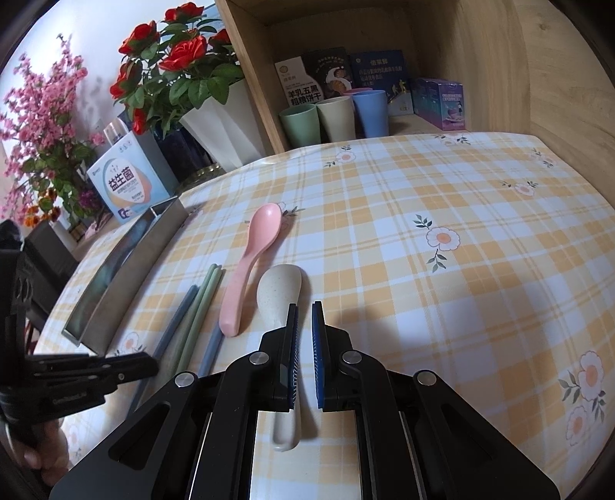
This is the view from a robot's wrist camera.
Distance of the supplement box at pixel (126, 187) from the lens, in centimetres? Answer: 53.7 centimetres
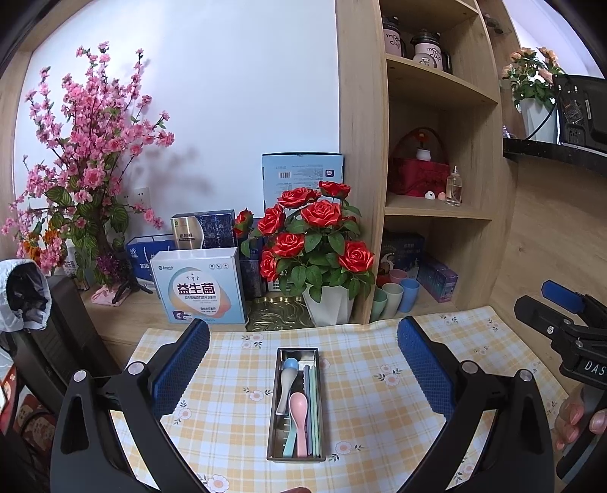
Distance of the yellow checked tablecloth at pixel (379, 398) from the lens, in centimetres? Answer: 41.7 centimetres
